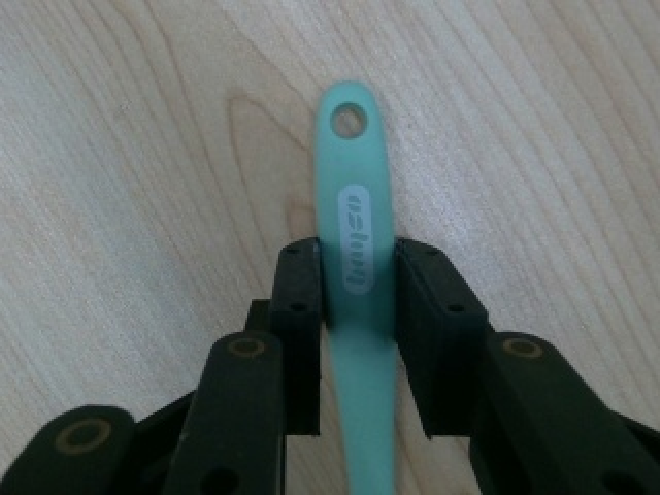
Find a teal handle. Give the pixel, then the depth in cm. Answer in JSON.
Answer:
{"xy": [355, 207], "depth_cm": 8.6}

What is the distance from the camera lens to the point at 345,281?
0.287ft

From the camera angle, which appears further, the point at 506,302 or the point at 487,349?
the point at 506,302

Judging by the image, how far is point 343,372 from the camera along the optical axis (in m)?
0.091

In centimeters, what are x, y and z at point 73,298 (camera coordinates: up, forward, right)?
(-1.2, 10.8, -6.3)

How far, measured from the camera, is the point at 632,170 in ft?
0.351

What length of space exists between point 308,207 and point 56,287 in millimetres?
65

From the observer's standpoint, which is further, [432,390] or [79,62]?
[79,62]

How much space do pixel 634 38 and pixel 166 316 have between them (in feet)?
0.417

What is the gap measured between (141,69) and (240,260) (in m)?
0.049

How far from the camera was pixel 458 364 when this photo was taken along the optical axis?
7.2 centimetres

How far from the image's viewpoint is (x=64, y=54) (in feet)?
0.325

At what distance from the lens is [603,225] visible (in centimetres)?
10.9

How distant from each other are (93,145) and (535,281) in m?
0.110

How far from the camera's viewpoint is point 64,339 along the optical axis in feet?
0.360

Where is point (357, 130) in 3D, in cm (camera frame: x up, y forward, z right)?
(2.6, 10.1, 0.6)

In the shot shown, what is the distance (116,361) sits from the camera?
111mm
